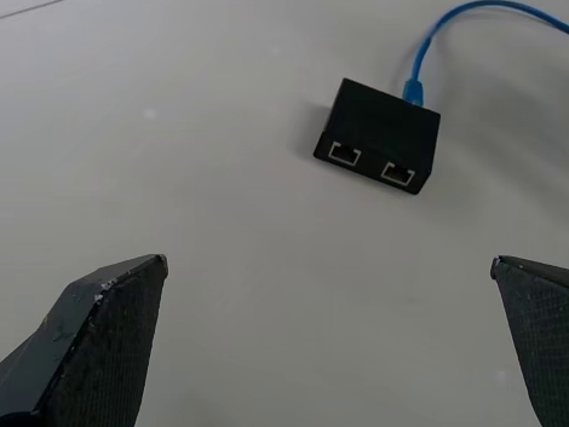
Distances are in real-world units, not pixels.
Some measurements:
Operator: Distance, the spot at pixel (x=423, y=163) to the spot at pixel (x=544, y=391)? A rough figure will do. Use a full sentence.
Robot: Between the spot at pixel (x=423, y=163) and the spot at pixel (x=544, y=391), the distance is 16 centimetres.
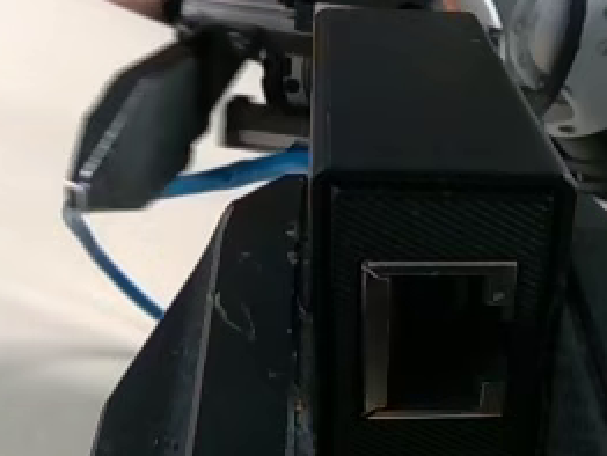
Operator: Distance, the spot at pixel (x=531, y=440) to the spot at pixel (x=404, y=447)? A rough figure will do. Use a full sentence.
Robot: Between the spot at pixel (x=531, y=440) and the spot at pixel (x=404, y=447), the distance is 1 centimetre.
